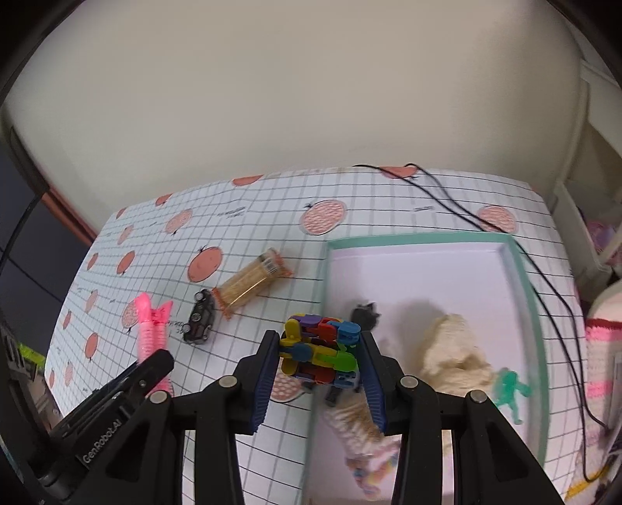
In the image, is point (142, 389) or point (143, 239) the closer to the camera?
point (142, 389)

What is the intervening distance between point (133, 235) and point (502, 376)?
764mm

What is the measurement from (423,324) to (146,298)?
0.834 feet

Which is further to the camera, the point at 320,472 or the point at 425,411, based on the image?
the point at 320,472

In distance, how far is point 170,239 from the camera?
16.46 inches

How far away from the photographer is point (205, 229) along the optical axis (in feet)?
1.304

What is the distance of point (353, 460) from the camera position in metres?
0.158

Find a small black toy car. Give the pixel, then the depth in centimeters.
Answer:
(200, 317), 26.3 centimeters

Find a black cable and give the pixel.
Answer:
(544, 280)

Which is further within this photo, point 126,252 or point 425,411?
point 126,252

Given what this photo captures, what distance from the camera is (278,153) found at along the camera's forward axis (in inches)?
17.35

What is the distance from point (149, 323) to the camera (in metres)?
0.153

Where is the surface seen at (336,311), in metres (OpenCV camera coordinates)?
(0.023, 0.040, 0.253)

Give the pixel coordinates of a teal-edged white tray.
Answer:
(523,272)

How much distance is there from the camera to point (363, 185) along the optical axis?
0.354m

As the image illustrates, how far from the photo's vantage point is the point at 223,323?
283mm

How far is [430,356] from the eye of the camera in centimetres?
15.7

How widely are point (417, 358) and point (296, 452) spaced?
5.76 inches

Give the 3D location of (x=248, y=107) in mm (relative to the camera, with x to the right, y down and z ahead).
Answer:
(-126, -313, 356)

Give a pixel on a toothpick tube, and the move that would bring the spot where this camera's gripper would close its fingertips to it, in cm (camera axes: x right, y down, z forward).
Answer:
[251,284], offset (-7.6, -2.5, 14.5)
